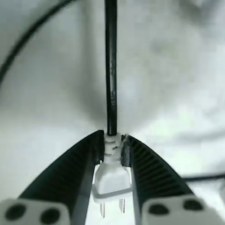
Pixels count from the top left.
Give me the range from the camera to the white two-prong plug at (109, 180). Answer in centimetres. The camera is separated from the white two-prong plug at (109, 180) by 12.7 cm.
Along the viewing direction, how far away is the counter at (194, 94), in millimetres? Along the camera's viewing axis, the counter at (194, 94) is 125 mm out.
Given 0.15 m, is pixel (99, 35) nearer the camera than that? Yes
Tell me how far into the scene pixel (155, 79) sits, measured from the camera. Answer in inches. Along the camera's viewing axis, pixel (155, 79) is 4.7 in out.
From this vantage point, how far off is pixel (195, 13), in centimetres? From the viewpoint of this photo, pixel (195, 13) is 10.8 cm away.
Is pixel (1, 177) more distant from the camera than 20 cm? No
